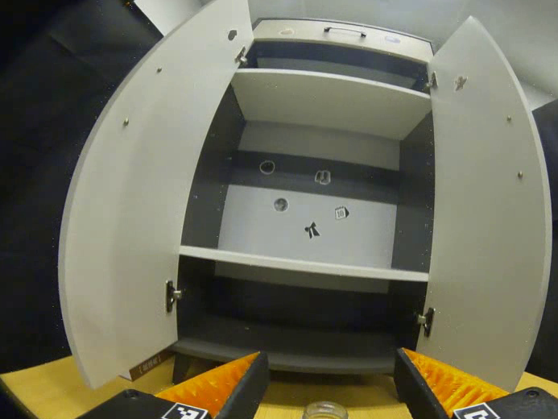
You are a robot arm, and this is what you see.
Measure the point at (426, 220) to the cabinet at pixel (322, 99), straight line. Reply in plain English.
~16.1 inches
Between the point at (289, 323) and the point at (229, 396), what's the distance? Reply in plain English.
Roughly 22.6 inches in a straight line.
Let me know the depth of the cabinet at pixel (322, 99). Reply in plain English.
The cabinet at pixel (322, 99) sits about 23.0 inches away.
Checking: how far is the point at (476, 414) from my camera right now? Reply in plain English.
The point at (476, 414) sits about 1.5 inches away.
